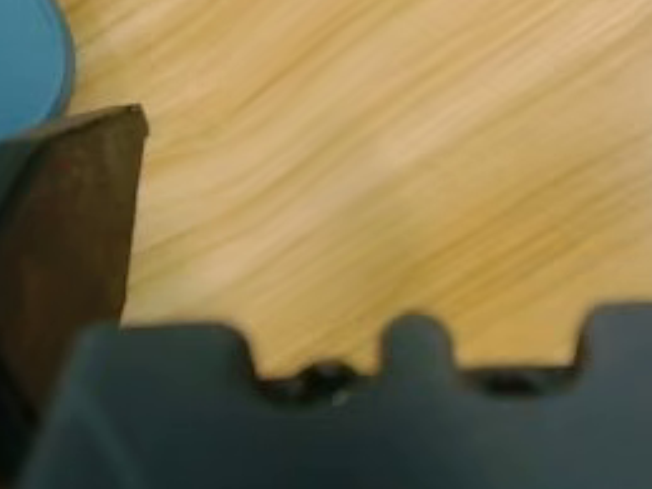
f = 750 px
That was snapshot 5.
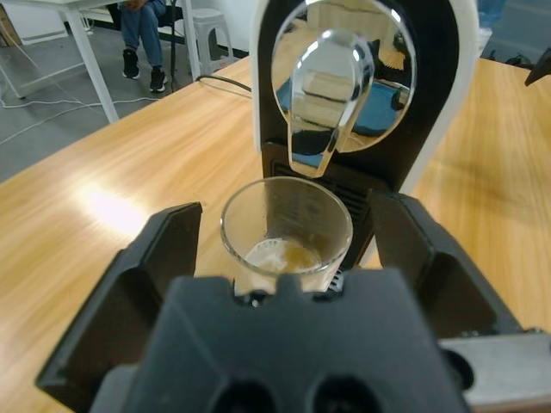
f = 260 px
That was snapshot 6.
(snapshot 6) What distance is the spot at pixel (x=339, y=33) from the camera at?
approximately 9.9 centimeters

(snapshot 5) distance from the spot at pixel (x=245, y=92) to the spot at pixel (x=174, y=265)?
approximately 6.2 centimeters

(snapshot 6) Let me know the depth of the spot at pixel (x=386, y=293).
approximately 5.3 centimeters

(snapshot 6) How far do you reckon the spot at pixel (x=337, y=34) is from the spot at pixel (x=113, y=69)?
approximately 293.1 centimeters

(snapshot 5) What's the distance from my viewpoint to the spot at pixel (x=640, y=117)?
approximately 22.0 centimeters

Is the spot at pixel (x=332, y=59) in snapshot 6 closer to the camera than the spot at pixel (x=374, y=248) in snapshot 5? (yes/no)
yes

